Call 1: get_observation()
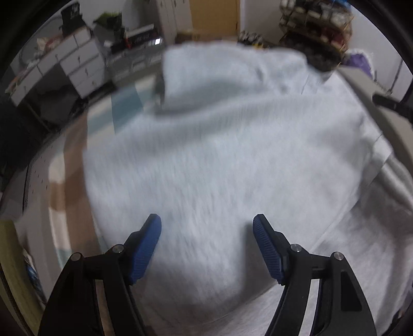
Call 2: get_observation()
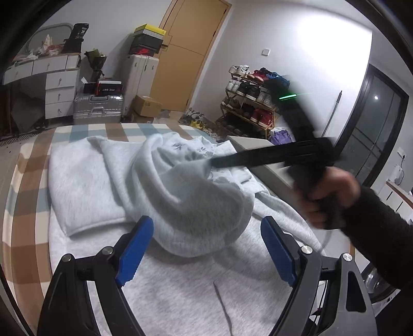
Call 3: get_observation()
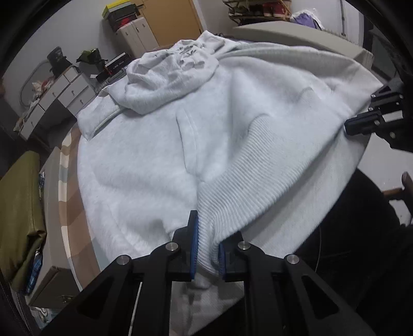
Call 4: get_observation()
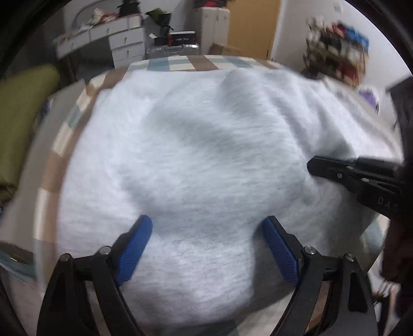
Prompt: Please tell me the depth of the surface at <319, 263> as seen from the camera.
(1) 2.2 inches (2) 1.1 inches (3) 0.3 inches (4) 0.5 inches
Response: 1

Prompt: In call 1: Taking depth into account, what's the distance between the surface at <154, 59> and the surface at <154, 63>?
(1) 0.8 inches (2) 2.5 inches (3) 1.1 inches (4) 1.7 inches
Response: 4

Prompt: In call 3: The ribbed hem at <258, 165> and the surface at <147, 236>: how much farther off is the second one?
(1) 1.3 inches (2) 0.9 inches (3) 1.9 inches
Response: 3

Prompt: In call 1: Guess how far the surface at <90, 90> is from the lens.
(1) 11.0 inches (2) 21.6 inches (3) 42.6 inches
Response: 3

